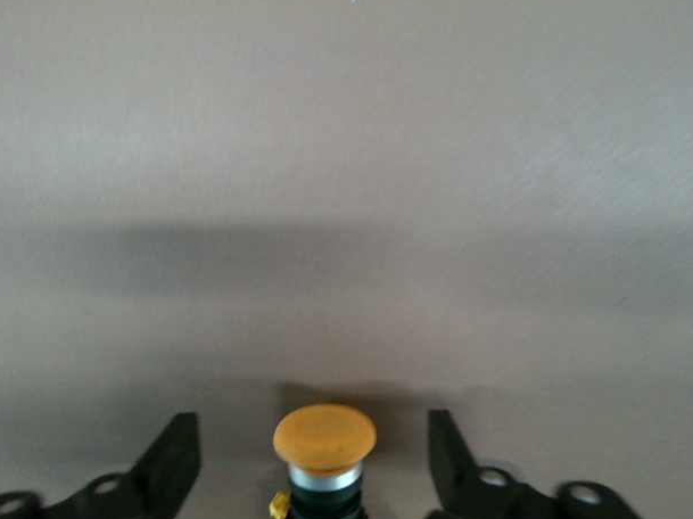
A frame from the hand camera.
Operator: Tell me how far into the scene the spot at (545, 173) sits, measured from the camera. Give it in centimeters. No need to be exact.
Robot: 16 cm
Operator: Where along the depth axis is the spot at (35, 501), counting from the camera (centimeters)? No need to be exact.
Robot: 10 cm
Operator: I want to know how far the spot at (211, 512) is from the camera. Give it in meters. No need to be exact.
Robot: 0.19 m
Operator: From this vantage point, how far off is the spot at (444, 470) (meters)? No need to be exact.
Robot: 0.13 m
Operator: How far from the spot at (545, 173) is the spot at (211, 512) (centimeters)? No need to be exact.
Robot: 20 cm
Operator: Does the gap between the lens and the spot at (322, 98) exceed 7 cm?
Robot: yes
